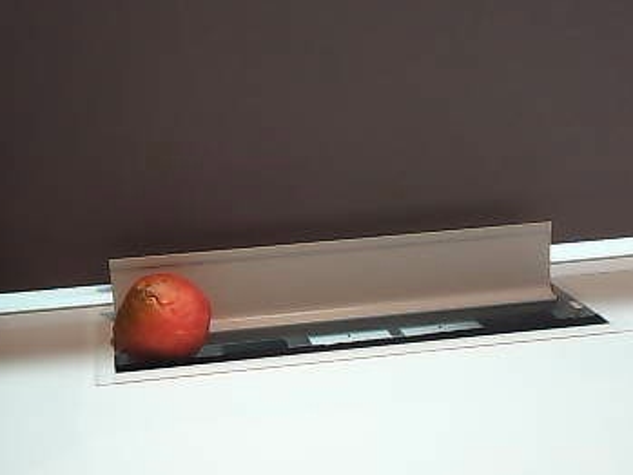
**Question:** how about the surface at (200, 213), is it farther than 30 centimetres from the camera
(Y/N)
**Answer:** Y.

**Question:** Find the depth of the surface at (38, 261). (in cm)
**Answer:** In this image, the depth of the surface at (38, 261) is roughly 66.3 centimetres.

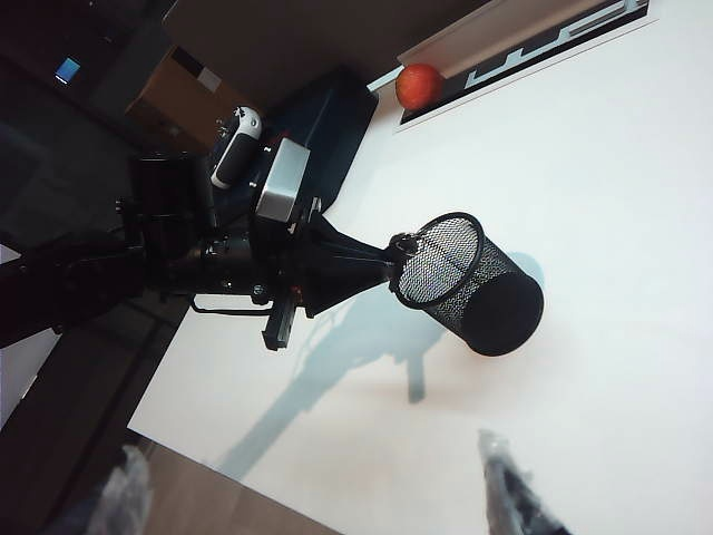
**Question:** how about the surface at (106, 88), is it farther than 150 centimetres from the camera
(Y/N)
**Answer:** Y.

**Question:** Find the depth of the surface at (162, 513). (in cm)
**Answer:** In this image, the depth of the surface at (162, 513) is roughly 197.1 centimetres.

